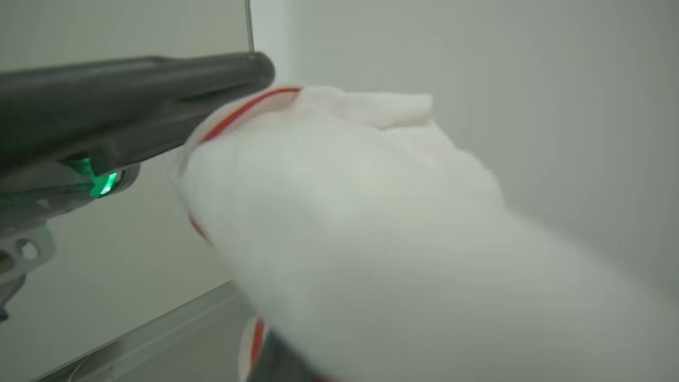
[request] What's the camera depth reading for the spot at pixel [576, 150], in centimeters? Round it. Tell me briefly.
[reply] It's roughly 43 cm from the lens.
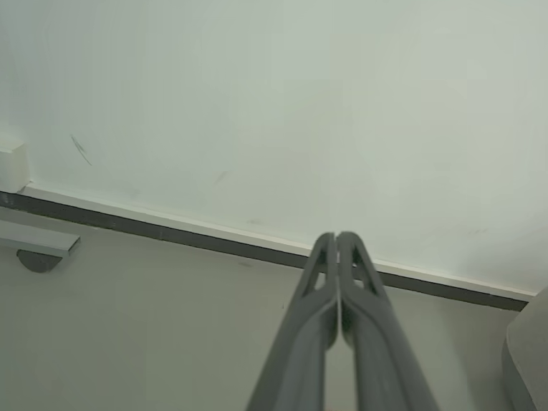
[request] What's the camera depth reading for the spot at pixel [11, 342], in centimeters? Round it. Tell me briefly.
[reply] It's roughly 57 cm from the lens.
